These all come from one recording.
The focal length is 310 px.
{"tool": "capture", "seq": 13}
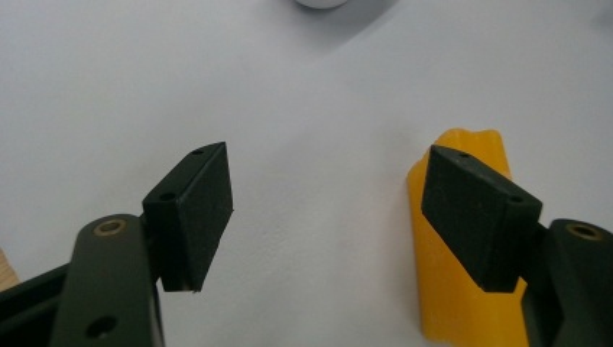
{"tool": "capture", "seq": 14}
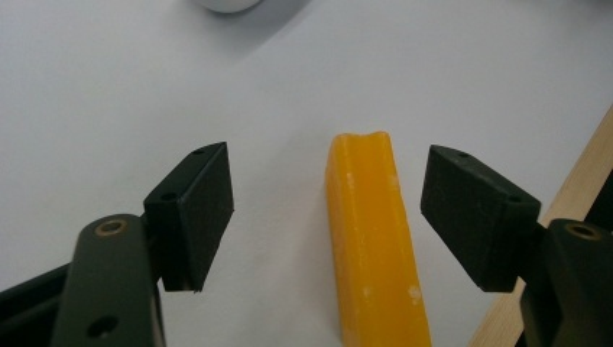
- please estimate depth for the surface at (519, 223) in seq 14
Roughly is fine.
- I'd estimate 7 cm.
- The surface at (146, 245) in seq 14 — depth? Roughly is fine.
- 7 cm, roughly.
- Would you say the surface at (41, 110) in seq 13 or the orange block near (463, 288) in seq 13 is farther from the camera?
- The surface at (41, 110) in seq 13 is the more distant one.
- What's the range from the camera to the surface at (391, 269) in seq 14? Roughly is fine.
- About 14 cm.
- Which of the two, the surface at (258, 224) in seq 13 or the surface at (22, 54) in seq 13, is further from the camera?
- The surface at (22, 54) in seq 13.
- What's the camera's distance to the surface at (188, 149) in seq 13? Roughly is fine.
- Its depth is about 22 cm.
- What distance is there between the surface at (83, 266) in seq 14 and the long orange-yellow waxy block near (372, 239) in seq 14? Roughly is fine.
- Around 11 cm.
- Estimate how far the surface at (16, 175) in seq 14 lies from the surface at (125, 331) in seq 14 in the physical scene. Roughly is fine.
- ~24 cm
